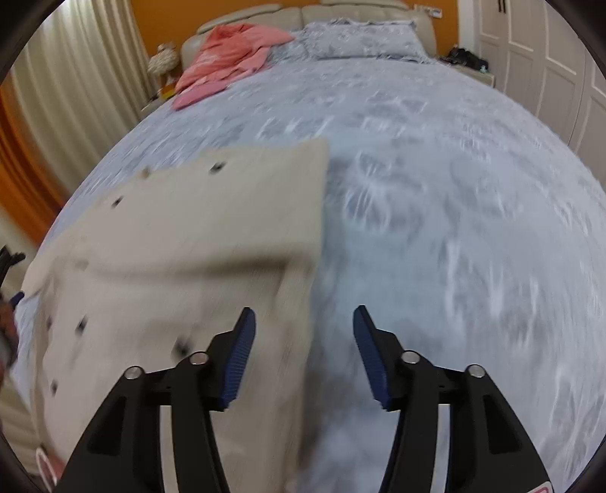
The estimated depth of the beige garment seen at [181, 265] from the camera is 8.2 in.
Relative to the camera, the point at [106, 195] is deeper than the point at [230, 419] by 10.2 in.
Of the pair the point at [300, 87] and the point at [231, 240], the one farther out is the point at [300, 87].
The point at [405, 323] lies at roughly 6.1 in from the camera.
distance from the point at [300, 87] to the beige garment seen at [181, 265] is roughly 23.9 in
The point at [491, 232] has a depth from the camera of 7.3 in.
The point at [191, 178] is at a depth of 12.5 in.
